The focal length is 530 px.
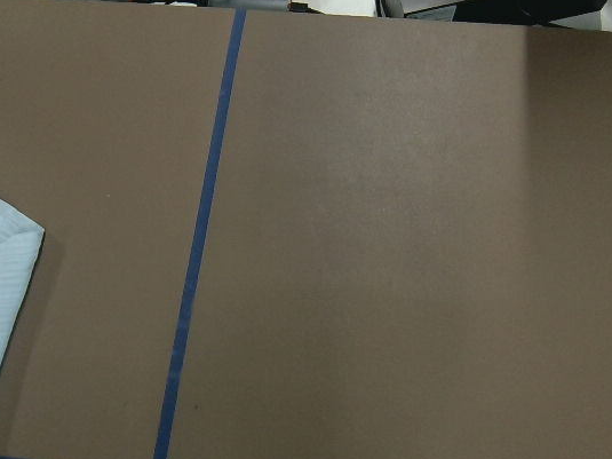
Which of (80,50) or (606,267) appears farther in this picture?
(80,50)

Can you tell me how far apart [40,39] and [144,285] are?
257 millimetres

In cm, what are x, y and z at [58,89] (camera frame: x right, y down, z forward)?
(-22.0, -12.4, 47.6)

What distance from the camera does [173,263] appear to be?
1.396 feet

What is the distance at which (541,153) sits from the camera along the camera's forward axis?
0.430 meters

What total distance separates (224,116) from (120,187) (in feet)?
0.348

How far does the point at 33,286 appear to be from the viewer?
429 mm

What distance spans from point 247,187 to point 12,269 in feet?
0.646

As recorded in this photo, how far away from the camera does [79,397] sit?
1.319 feet

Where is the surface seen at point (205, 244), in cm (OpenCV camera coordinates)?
(-8.1, 1.2, 42.8)

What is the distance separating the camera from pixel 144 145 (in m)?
0.456

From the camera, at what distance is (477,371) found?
1.273ft

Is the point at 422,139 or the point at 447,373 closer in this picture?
the point at 447,373

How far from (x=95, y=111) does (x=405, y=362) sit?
33.7 centimetres

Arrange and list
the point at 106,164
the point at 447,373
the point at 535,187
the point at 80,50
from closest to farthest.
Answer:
the point at 447,373 → the point at 535,187 → the point at 106,164 → the point at 80,50

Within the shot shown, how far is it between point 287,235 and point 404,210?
9.6 cm

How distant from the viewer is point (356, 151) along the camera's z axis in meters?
0.441

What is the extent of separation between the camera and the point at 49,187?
1.482 ft

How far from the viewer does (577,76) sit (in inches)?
17.57

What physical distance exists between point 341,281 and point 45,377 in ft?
0.791

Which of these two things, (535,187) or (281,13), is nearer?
(535,187)

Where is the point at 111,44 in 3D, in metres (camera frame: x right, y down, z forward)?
(-0.176, -0.168, 0.485)

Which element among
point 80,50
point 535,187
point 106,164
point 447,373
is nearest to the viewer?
point 447,373
